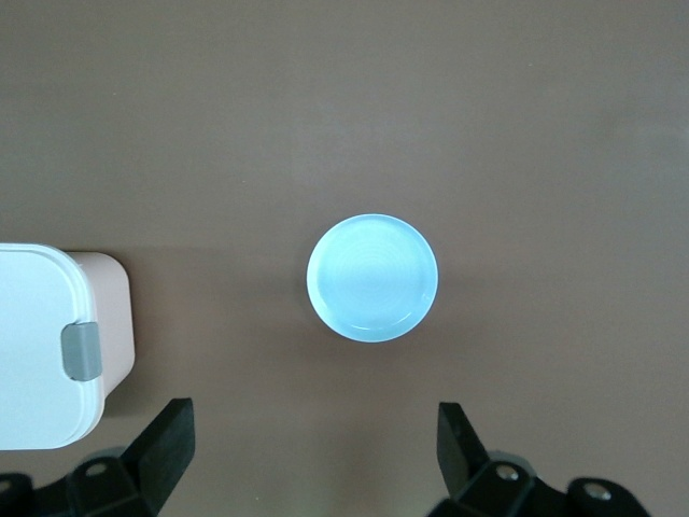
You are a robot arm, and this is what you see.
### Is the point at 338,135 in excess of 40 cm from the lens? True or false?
True

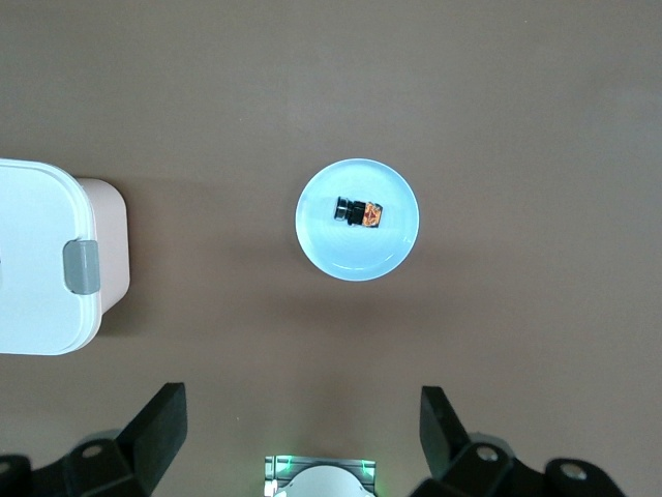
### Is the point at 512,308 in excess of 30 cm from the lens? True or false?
True

